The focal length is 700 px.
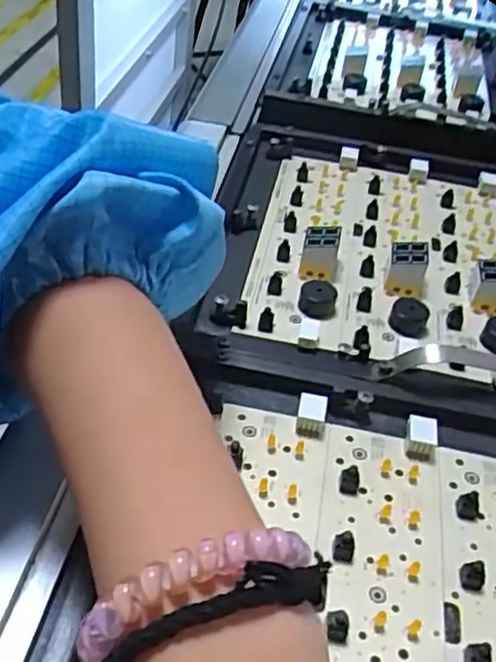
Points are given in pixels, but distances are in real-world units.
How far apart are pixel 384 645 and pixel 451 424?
0.408ft

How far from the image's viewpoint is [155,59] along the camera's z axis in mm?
1445

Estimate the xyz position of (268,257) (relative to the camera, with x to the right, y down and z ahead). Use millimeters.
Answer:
(13, -46, 440)

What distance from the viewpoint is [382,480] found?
32.0 cm

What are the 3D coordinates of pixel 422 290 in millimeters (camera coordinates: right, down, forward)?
(106, -25, 426)

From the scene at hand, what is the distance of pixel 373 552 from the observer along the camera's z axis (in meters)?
0.29

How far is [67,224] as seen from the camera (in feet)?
0.76

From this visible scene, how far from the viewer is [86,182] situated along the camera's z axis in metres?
0.23

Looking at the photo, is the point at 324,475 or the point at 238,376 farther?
the point at 238,376

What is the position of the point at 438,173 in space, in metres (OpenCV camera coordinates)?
(0.147, -0.122, 0.547)

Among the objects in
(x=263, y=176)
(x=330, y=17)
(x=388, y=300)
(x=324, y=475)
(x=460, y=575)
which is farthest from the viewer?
(x=330, y=17)

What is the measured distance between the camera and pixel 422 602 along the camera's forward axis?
10.88 inches

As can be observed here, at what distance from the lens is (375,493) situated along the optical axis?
1.028ft

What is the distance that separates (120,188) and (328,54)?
22.38 inches

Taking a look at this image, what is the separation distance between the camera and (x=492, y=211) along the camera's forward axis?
1.693 feet

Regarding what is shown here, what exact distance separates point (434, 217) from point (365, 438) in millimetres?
222

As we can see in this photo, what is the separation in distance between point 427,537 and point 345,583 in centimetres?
4.6

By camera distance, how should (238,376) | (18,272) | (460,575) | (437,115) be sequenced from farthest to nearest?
(437,115), (238,376), (460,575), (18,272)

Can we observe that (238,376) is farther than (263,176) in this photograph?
No

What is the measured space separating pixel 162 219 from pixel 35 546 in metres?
0.14

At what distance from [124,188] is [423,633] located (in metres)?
0.20

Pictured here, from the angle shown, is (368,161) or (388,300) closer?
(388,300)

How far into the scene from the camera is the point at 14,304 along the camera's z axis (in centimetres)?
24.5
